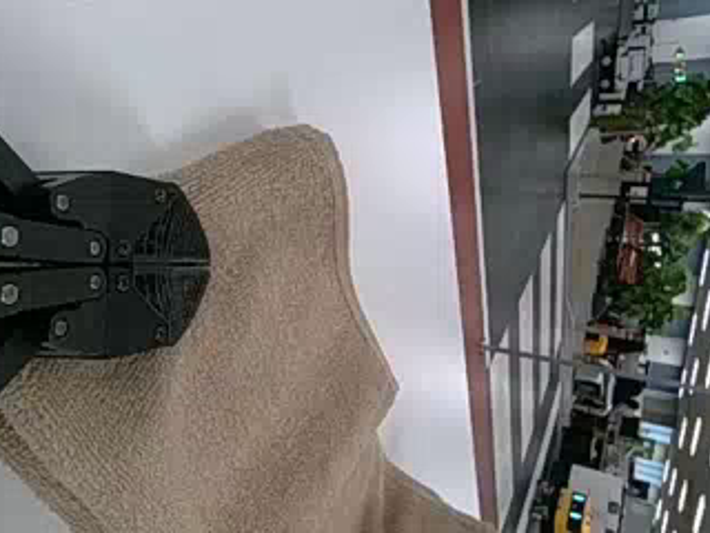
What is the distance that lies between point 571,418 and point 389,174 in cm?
921.8

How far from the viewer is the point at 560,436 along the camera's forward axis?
783.6 centimetres

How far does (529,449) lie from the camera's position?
5731mm

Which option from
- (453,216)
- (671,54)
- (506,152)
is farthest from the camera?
(671,54)

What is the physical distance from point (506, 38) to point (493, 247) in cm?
151.7

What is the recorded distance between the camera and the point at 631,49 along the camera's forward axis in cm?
777.1

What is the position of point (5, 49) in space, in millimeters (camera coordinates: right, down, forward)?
(-117, -72, 162)

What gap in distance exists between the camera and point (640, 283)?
387.93 inches

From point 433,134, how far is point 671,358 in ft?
44.734

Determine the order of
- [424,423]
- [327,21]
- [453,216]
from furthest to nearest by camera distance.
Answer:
[453,216]
[424,423]
[327,21]

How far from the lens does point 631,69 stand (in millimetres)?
7841

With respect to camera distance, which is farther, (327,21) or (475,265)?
(475,265)

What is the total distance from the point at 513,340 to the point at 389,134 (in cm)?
444.0

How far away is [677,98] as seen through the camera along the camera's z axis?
25.104 feet

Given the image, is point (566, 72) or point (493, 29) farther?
point (566, 72)

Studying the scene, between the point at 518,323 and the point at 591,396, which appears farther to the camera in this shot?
the point at 591,396

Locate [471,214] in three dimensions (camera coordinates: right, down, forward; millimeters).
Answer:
(773, -346, 3166)

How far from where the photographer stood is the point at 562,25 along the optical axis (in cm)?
498.0

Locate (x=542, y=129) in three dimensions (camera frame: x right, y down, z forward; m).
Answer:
(1.850, -1.348, 4.669)

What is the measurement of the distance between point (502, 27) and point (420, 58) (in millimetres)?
3403

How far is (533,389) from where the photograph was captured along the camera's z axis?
5.525m

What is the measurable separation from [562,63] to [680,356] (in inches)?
373.44

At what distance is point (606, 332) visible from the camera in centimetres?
869.3
